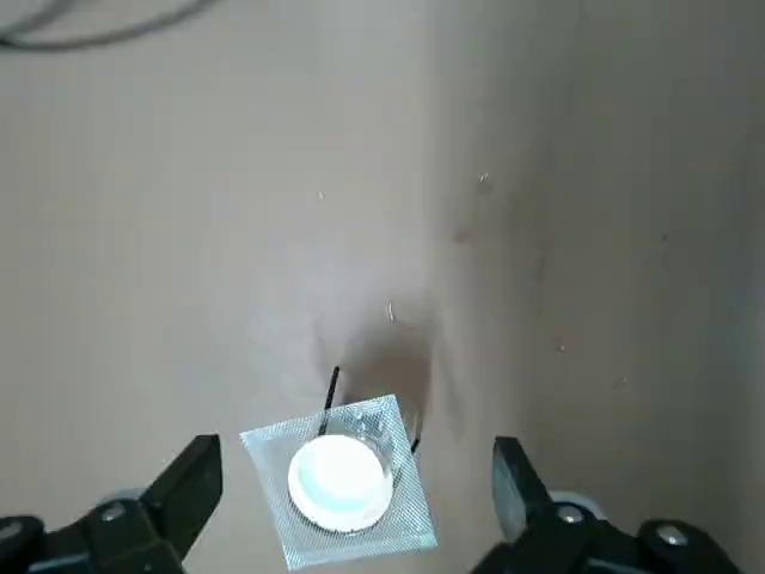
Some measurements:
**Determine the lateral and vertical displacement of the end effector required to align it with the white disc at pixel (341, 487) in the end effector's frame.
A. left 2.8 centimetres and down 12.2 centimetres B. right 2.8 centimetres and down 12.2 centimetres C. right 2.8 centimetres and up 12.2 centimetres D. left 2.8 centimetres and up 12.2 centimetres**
A

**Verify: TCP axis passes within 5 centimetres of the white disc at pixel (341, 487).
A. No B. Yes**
A

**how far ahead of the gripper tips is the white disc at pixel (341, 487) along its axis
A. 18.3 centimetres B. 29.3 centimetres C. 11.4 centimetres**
A

